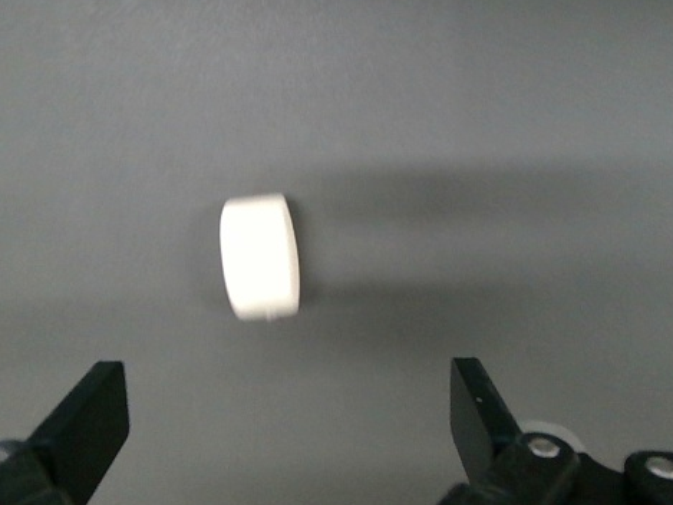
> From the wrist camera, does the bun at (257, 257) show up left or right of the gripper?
left
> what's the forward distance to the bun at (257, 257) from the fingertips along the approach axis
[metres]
0.119 m
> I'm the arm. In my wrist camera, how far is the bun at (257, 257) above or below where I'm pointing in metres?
up by 0.016 m
